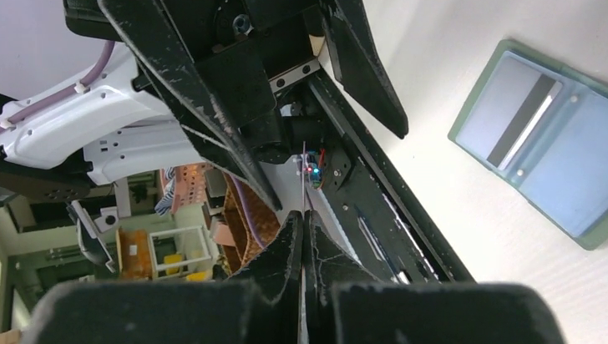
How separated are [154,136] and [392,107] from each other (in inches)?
14.53

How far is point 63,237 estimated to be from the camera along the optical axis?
4.894 m

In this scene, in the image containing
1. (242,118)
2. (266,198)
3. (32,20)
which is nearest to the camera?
(266,198)

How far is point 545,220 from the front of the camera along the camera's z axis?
30.0cm

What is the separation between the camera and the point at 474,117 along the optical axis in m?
0.341

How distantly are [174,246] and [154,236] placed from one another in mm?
297

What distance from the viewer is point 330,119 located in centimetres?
56.4

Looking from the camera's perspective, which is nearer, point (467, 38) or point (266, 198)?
point (266, 198)

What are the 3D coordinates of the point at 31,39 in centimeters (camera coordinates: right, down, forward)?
(-45.5, -22.1, 60.4)

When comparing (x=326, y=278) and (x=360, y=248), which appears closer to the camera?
(x=326, y=278)

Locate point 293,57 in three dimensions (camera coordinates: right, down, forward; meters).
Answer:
(-0.007, -0.075, 0.237)

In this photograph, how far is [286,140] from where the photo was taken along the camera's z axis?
53.3cm

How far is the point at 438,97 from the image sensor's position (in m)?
0.385

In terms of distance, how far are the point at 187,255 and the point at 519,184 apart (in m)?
4.951

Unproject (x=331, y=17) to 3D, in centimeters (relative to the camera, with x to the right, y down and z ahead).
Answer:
(1.5, -8.3, 19.4)

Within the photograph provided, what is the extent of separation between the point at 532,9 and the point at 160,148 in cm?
42.2

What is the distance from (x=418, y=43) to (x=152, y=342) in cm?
42.7

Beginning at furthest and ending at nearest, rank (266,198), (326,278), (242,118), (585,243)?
(585,243), (242,118), (266,198), (326,278)

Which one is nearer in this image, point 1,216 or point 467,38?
point 467,38

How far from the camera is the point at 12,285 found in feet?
15.033

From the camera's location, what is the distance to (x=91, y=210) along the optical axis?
0.861 meters

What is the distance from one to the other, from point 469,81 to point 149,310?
0.378 metres

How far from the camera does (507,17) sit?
31.3cm
